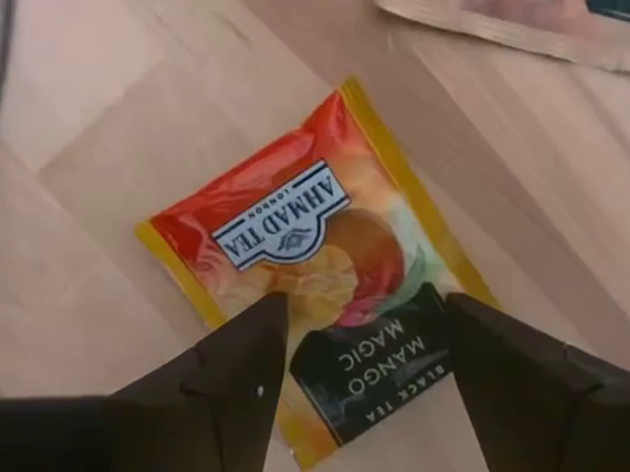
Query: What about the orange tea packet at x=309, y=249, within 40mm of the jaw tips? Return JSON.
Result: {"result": true}
